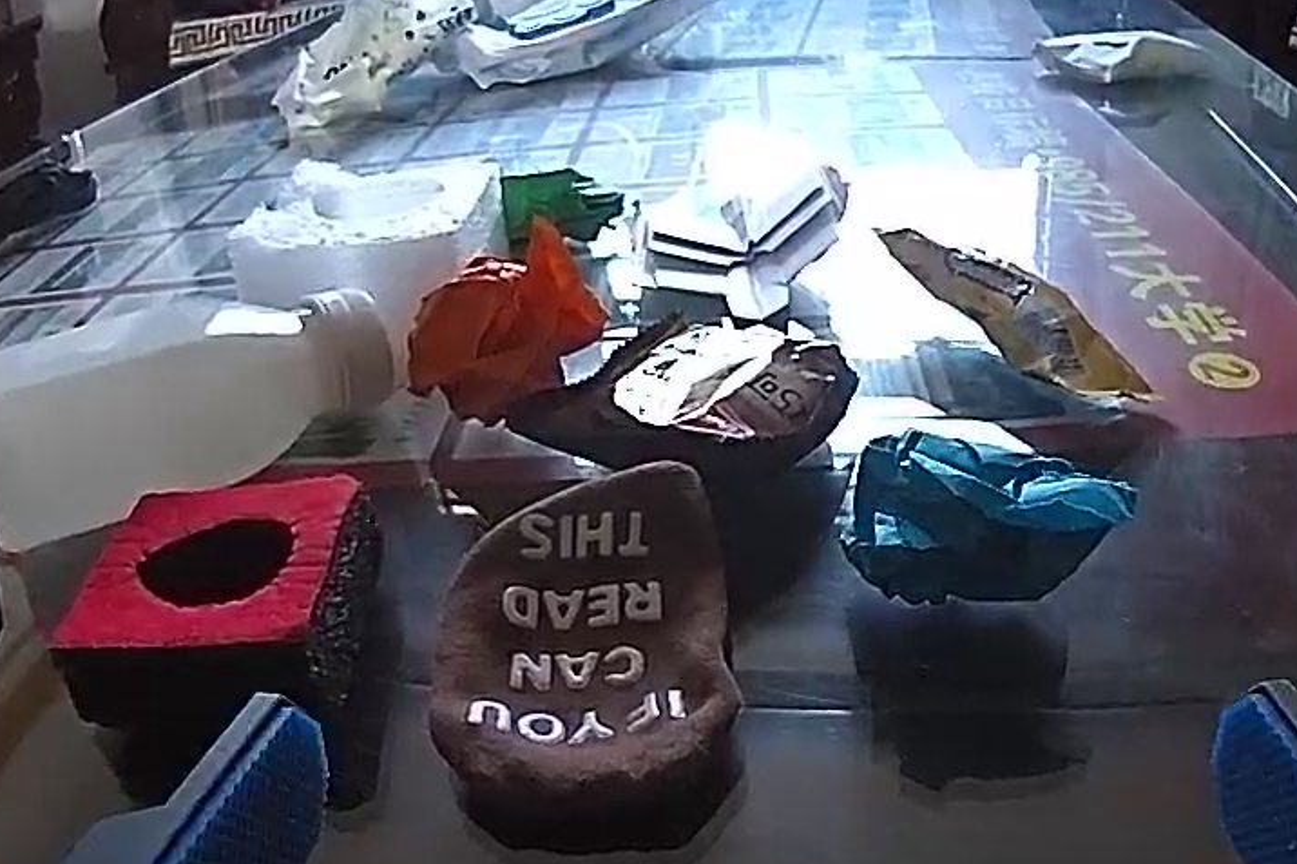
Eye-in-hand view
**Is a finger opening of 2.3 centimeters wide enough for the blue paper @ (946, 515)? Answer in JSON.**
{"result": false}

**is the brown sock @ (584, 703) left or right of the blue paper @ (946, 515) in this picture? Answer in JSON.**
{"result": "left"}

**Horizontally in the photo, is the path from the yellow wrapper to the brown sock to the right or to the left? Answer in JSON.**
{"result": "left"}

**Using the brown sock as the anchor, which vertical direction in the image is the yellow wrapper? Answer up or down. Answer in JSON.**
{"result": "up"}

